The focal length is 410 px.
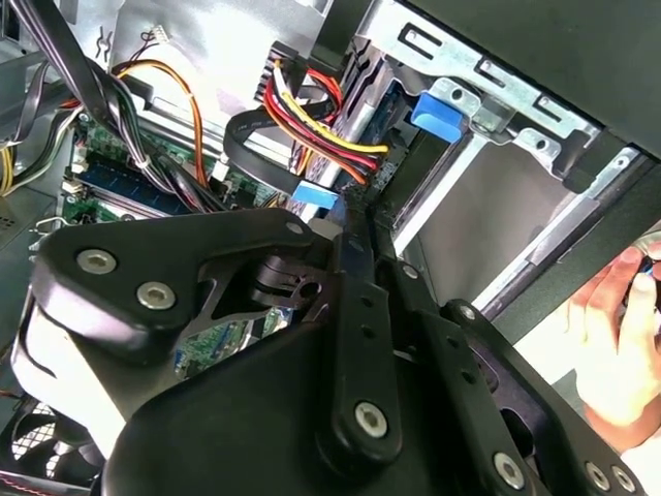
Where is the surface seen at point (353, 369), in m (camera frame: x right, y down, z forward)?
(0.004, 0.021, 0.070)

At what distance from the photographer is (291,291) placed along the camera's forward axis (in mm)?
112

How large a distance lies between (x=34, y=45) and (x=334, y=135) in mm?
231

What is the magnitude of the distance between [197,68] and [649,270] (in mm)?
384

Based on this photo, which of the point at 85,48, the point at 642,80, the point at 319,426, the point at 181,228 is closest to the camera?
the point at 319,426

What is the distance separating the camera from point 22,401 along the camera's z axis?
32.7 cm

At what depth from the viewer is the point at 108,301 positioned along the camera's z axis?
65mm

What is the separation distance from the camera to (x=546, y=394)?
9.5 cm

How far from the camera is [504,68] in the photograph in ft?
0.378

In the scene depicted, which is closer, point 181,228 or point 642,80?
point 181,228

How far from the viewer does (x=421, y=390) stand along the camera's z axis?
3.28 inches

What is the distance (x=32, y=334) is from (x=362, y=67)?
0.174 m

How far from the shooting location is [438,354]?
8.5cm

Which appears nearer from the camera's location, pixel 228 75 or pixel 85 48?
pixel 85 48

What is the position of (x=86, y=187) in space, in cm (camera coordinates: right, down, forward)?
(-17.6, -4.2, 29.5)

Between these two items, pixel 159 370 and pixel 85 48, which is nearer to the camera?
pixel 159 370

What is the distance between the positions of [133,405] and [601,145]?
0.480 ft

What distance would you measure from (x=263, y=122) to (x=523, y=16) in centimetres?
9.5

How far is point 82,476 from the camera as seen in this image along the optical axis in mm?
315

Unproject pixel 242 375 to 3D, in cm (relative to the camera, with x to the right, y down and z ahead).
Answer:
(-1.4, 2.2, 6.8)

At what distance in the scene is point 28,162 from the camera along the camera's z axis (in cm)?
29.8

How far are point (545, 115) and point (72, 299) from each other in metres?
0.131

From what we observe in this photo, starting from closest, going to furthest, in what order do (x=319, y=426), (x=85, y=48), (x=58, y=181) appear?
(x=319, y=426)
(x=85, y=48)
(x=58, y=181)
